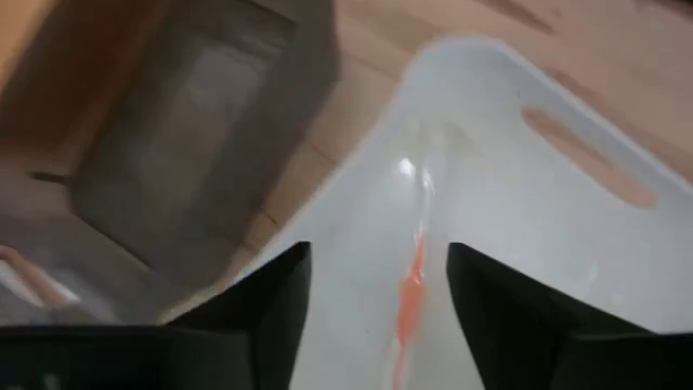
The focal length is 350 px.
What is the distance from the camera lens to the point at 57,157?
215 mm

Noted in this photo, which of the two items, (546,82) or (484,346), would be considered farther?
(546,82)

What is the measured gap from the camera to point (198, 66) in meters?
0.22

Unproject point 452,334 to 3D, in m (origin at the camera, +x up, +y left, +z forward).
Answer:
(-0.074, -0.056, 0.187)

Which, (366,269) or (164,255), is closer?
(366,269)

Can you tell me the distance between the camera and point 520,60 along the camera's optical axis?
19.5 cm

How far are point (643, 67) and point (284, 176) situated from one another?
20.5 centimetres

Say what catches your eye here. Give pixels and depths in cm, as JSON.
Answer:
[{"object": "orange-handled toothbrush", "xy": [409, 303], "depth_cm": 19.1}]

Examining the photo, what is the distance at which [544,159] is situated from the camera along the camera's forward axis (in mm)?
189

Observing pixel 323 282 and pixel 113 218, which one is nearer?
pixel 323 282

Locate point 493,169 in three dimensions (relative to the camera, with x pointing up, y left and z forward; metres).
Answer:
(0.015, -0.080, 0.193)

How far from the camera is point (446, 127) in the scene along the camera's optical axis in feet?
0.65

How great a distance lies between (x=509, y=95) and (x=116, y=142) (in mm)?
243

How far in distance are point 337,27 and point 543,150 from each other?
0.14 m

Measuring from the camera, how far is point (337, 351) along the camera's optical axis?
0.637ft

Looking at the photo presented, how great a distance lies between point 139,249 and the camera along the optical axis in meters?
0.22

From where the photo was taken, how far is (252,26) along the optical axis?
219mm

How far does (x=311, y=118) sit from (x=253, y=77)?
0.05 metres
